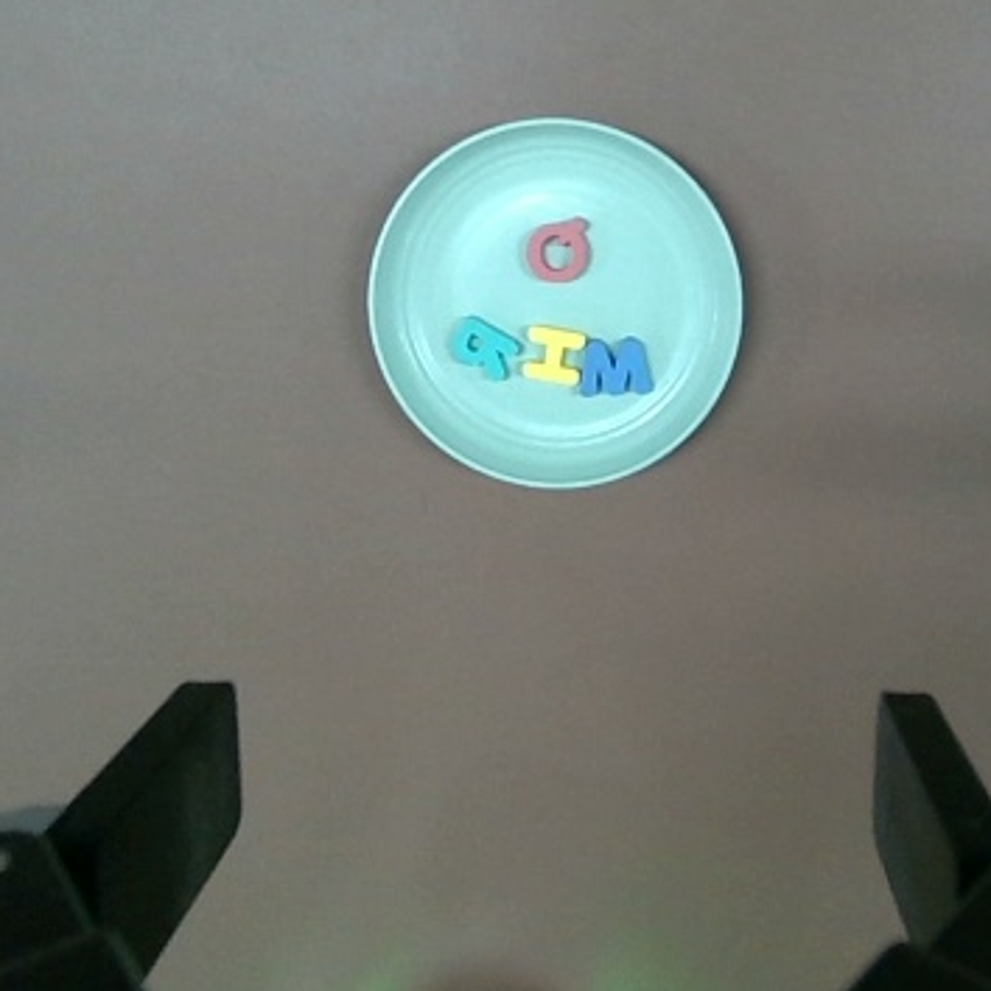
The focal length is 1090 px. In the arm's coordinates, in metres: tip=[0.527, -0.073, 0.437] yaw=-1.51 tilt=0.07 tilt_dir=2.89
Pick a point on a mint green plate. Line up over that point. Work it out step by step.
Mint green plate: pixel (659, 284)
Going straight down, the gripper lands at: (627, 323)
Error right in the picture ≈ 0.018 m
Error up in the picture ≈ 0.021 m
Picture right, in the arm's axes = (cos(yaw), sin(yaw)) = (cos(-1.51), sin(-1.51)) = (0.061, -0.998)
Picture up, in the arm's axes = (-sin(yaw), cos(yaw)) = (0.998, 0.061)
Move = error right · picture right + error up · picture up = 0.018 · (0.061, -0.998) + 0.021 · (0.998, 0.061) = (0.022, -0.017) m
Goal = tip + move = (0.527, -0.073) + (0.022, -0.017) = (0.549, -0.090) m
Distance to move = √(0.022² + (-0.017)²) = 0.028 m
Lined up already (within 0.02 m)? 0.028 ≥ 0.02, so no
